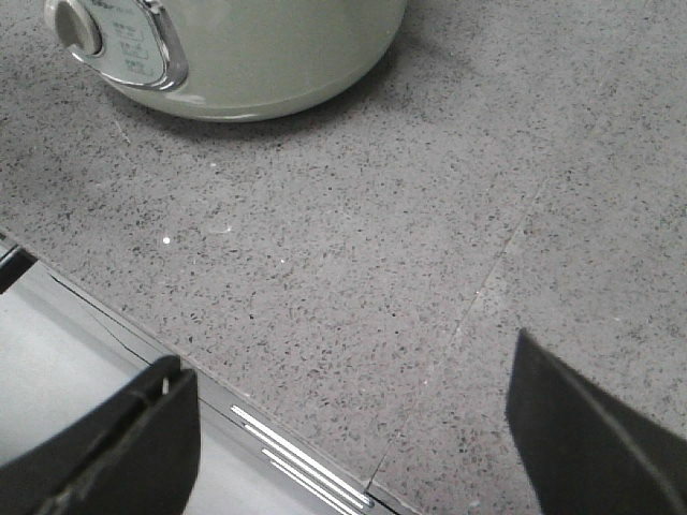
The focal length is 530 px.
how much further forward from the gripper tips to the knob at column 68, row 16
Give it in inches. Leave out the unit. 8.7
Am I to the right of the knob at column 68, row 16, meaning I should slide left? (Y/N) Y.
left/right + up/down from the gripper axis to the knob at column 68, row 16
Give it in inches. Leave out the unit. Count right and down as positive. (-6.1, -3.4)
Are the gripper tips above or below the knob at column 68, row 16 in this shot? Below.
